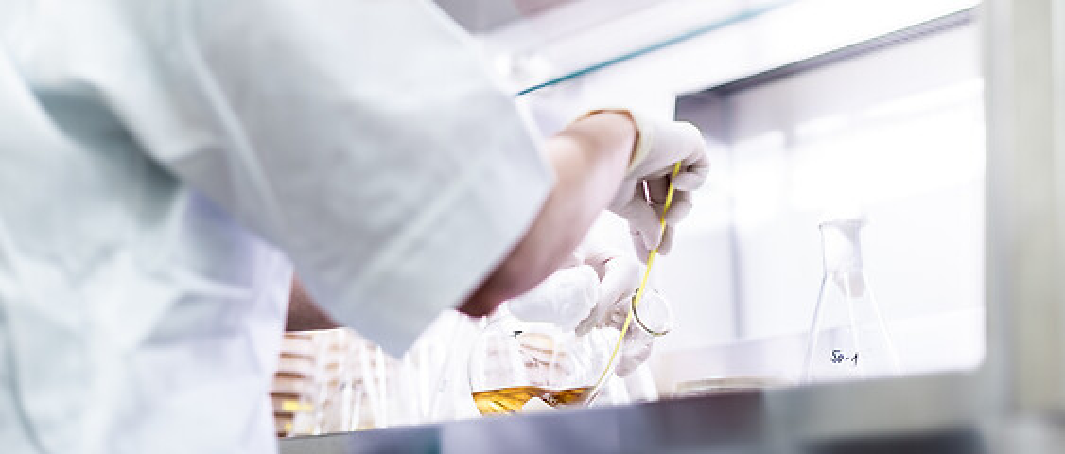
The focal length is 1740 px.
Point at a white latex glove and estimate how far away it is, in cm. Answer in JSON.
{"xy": [657, 180], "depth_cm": 140.6}
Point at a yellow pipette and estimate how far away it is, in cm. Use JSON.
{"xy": [640, 288], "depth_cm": 145.3}
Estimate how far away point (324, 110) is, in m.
1.080
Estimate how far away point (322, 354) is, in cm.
189.2
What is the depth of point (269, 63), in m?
1.075
